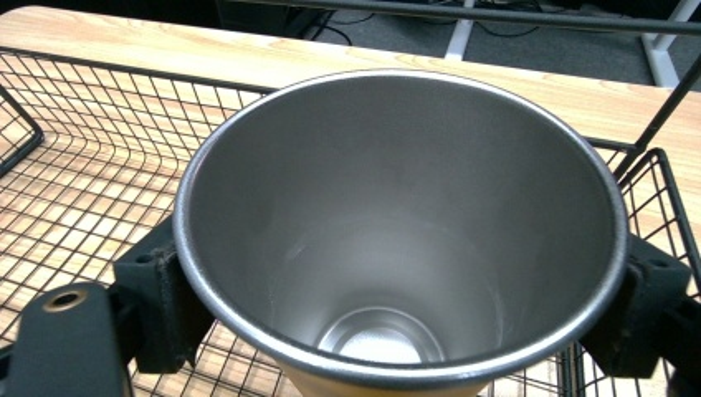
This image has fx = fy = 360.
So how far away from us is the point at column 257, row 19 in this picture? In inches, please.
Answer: It's about 51 inches away.
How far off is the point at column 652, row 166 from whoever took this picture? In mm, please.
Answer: Approximately 131 millimeters.
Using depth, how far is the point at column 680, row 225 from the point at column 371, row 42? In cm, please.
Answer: Approximately 157 centimeters.
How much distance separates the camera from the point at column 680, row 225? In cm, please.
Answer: Approximately 11 centimeters.
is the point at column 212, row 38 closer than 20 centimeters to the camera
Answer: No
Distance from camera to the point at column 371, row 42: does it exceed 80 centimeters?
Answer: Yes
